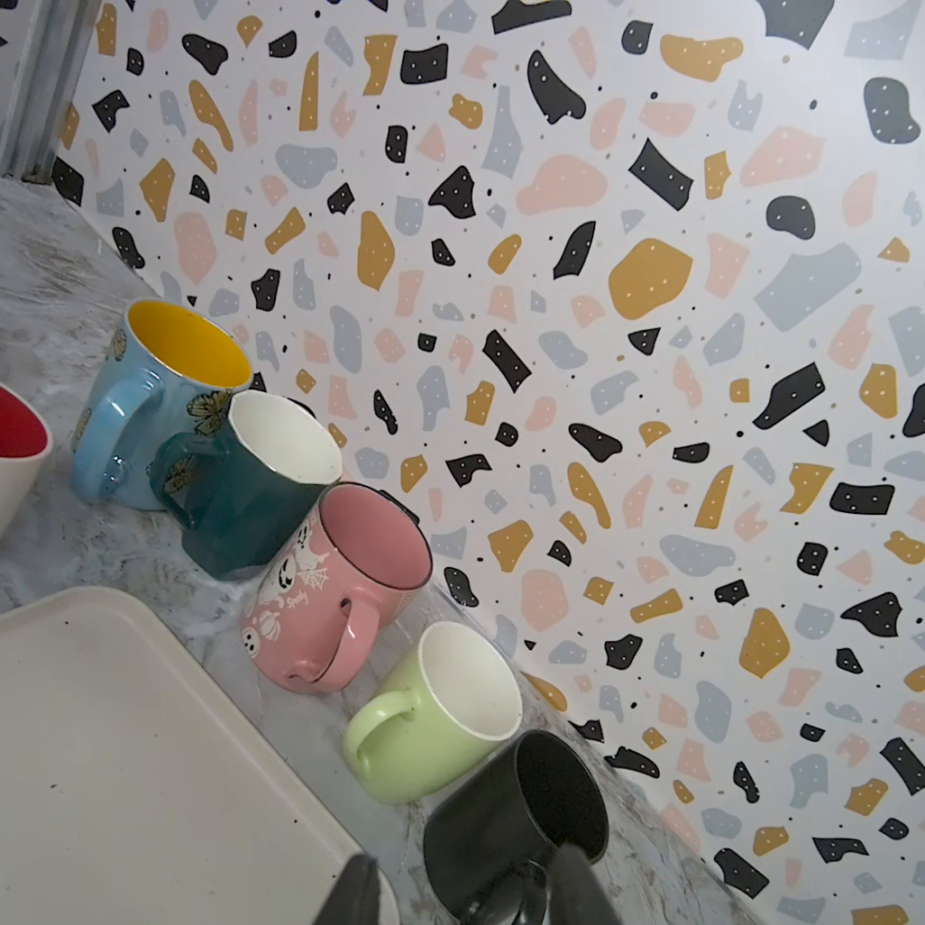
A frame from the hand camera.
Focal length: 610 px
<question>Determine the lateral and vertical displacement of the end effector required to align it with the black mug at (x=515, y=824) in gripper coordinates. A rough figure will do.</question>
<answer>Right 3 cm and down 21 cm.</answer>
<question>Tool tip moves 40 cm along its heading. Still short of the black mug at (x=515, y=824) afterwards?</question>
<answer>Nope.</answer>
